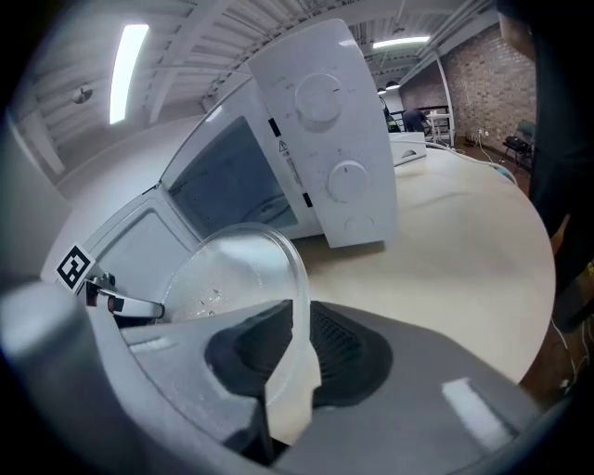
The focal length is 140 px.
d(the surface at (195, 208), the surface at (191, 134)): 8.3 inches
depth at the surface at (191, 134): 5.9 inches
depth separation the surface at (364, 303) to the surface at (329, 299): 0.8 inches
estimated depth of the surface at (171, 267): 10.0 inches
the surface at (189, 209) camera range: 11.9 inches
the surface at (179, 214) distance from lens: 11.1 inches
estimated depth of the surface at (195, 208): 12.2 inches
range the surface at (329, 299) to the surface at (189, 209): 14.8 inches
